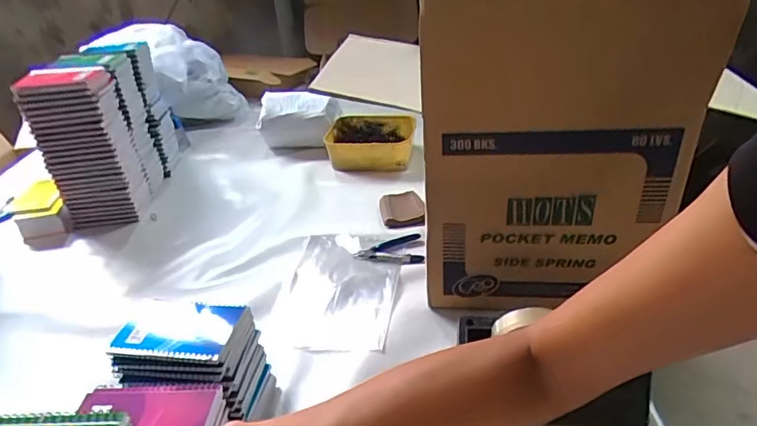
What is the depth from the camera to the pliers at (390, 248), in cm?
85.3
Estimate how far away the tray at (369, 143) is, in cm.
115.8
